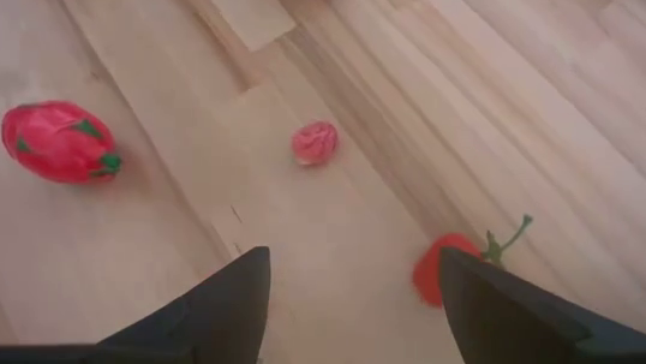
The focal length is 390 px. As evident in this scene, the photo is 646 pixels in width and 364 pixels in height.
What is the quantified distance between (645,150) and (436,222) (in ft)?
0.513

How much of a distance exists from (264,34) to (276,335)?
212 millimetres

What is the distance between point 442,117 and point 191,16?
0.202 metres

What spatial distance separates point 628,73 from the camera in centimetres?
28.2

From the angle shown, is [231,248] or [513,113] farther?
[513,113]

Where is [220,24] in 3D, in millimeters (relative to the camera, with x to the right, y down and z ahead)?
(-77, -119, 295)

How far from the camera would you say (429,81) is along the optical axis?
0.280m

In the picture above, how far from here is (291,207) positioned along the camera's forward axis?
24.9 centimetres

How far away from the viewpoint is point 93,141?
22.6cm

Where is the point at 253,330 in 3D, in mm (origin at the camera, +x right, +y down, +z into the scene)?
(-16, 34, 87)

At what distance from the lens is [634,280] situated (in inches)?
9.26

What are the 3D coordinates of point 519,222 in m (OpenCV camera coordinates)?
(0.126, 0.026, 0.247)

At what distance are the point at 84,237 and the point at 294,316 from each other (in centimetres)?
14.2

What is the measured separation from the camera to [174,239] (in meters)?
0.243

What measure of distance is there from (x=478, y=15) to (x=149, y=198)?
0.274 m

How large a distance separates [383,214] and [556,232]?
0.363 ft

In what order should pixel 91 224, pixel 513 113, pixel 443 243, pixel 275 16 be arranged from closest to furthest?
pixel 443 243 → pixel 91 224 → pixel 513 113 → pixel 275 16

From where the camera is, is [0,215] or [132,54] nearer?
[0,215]

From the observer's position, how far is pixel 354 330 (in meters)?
0.226

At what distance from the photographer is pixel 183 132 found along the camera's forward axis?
0.266 metres

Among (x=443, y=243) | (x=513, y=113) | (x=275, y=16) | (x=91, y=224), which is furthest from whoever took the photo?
(x=275, y=16)

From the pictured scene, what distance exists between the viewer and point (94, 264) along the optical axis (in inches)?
9.35
